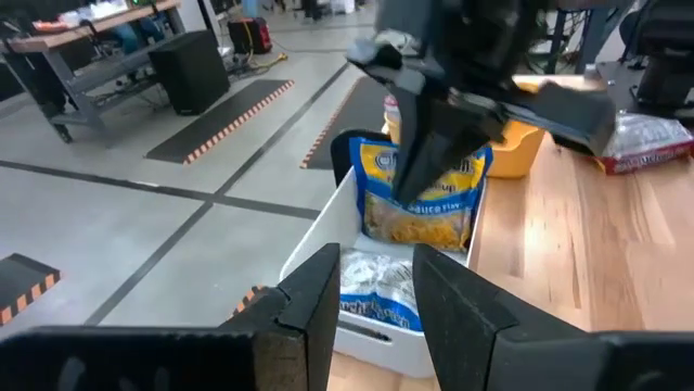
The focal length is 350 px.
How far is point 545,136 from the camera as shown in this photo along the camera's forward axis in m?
0.523

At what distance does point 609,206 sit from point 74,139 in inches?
151.19

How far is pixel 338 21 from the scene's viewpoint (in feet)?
16.523

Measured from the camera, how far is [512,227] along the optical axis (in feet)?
1.288

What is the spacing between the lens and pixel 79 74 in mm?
2722

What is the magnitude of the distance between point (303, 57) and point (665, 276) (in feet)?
13.365

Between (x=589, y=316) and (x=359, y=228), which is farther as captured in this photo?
(x=359, y=228)

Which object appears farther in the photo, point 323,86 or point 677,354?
point 323,86

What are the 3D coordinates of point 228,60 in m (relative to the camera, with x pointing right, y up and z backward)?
(-1.341, 1.529, -3.869)

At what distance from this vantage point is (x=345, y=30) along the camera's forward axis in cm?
461.8

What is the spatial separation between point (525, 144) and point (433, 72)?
0.780 feet

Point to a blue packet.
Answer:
(425, 196)

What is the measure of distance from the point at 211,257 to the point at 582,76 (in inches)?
61.58

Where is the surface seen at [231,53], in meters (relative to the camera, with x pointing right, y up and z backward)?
(-1.343, 1.647, -3.980)

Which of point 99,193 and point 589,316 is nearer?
point 589,316

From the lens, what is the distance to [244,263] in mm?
1597

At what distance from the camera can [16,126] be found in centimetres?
351.0

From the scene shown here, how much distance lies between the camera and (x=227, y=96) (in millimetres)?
3331
